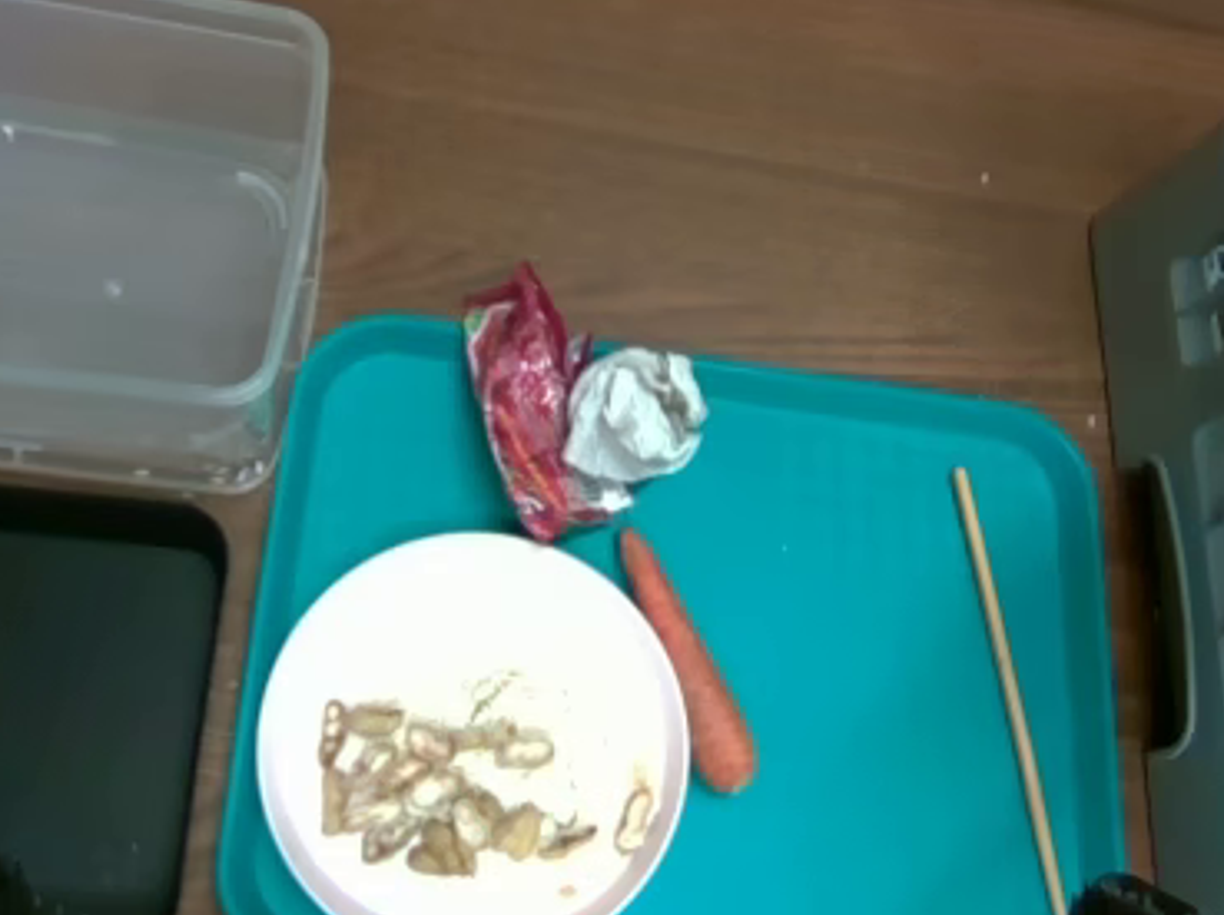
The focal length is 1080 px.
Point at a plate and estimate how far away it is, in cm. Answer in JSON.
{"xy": [476, 631], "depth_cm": 49.1}
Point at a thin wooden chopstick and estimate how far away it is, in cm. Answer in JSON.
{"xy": [963, 485], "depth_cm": 56.2}
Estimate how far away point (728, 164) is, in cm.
60.3
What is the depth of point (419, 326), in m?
0.526
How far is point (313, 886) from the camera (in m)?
0.437
